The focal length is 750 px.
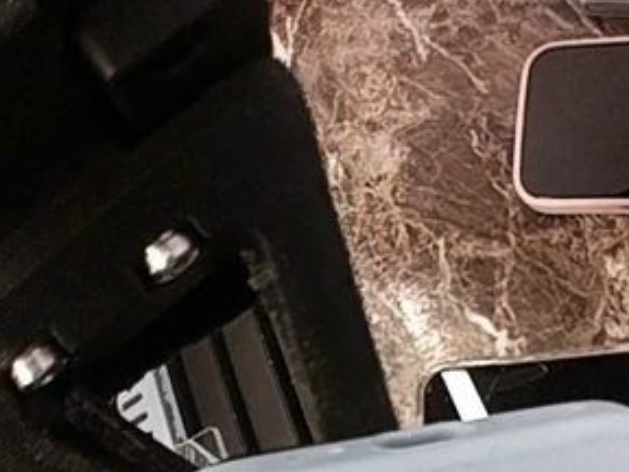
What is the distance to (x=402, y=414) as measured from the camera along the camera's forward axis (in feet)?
0.996

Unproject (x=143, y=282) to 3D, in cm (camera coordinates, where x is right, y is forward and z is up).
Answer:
(-2.1, 8.9, -0.5)

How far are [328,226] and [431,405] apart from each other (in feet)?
0.704

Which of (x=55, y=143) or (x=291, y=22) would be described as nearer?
(x=55, y=143)

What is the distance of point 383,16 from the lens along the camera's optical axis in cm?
36.6

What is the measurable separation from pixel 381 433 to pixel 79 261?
0.045 m

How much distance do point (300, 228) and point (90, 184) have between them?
2.6 centimetres

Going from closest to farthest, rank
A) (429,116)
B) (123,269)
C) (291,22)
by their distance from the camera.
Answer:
(123,269), (429,116), (291,22)

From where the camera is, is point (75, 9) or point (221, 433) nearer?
point (75, 9)

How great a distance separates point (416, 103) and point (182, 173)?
267 millimetres

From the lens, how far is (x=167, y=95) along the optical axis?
82 mm

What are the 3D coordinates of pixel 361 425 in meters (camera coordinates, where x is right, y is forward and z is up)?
(0.006, 0.096, -0.025)

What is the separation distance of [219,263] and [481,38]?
27.1cm

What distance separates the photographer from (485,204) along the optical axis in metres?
0.308

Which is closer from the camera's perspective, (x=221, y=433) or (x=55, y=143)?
(x=55, y=143)

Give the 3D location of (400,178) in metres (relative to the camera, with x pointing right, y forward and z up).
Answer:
(0.038, 0.334, 0.026)

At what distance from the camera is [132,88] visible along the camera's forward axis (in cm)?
7.6

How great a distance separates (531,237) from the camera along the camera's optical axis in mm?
294

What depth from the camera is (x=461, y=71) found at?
33.2cm

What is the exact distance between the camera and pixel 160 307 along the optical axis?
9.1 cm

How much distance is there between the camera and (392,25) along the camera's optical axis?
0.361 meters

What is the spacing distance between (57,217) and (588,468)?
0.070m

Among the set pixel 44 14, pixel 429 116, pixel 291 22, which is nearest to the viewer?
pixel 44 14
